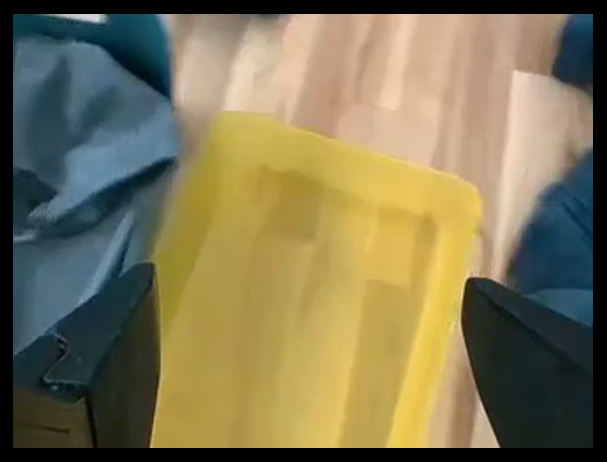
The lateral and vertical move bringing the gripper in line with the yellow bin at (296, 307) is 0.5 inches to the left and 6.1 inches down.
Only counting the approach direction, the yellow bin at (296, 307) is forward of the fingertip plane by 10.4 inches.
